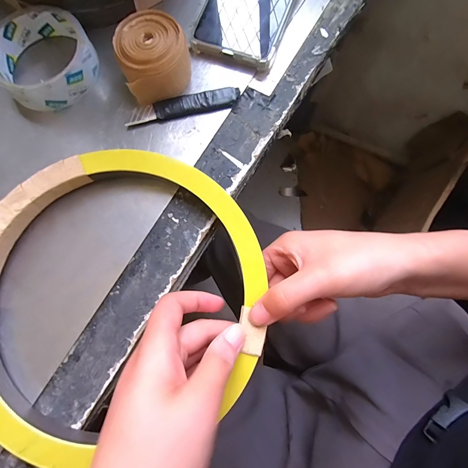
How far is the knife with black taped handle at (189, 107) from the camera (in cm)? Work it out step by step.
Endpoints: (132, 116), (240, 95)
Actual span ~ 9.8 cm
Span in the image = sqrt((240 - 132)**2 + (116 - 95)**2) = 110 px
Focal length ~ 270 px
Distance = focal length * actual span / span in the image = 270 * 9.8 / 110 = 24.1 cm
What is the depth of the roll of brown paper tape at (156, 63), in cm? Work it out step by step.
Endpoints: (139, 11), (168, 98)
Actual span ~ 8.0 cm
Span in the image = sqrt((168 - 139)**2 + (98 - 11)**2) = 92 px
Distance = focal length * actual span / span in the image = 270 * 8.0 / 92 = 23.5 cm
